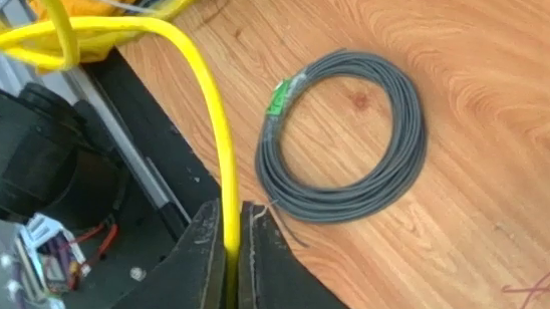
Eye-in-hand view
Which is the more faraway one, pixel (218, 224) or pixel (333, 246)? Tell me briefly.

Between pixel (333, 246) and pixel (218, 224), the one that lies farther from the camera is pixel (333, 246).

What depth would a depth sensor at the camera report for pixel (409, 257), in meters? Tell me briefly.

The distance from the camera to pixel (409, 257) is 0.398 m.

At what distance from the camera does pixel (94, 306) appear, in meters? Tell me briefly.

Looking through the camera, pixel (94, 306) is about 0.480 m away.

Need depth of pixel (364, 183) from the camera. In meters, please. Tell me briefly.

The camera sees pixel (364, 183) at a depth of 0.416 m.

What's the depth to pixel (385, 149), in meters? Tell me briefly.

Pixel (385, 149) lies at roughly 0.431 m from the camera.

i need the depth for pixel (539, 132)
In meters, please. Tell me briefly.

From the viewpoint of this photo, pixel (539, 132) is 0.393 m away.

